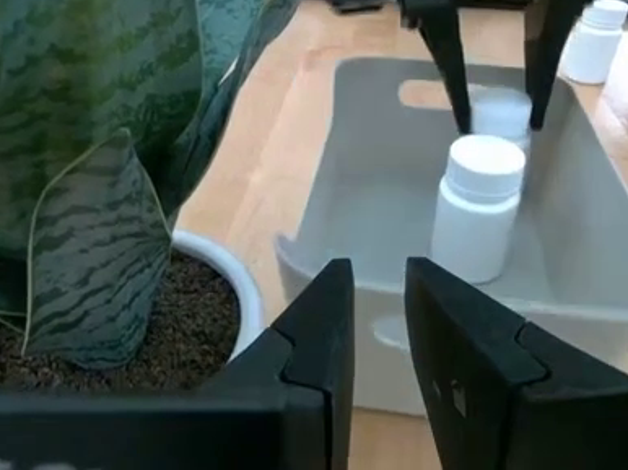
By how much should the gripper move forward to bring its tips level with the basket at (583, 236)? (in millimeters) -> 130
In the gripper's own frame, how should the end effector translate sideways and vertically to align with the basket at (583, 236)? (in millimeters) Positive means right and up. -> (+112, -54)
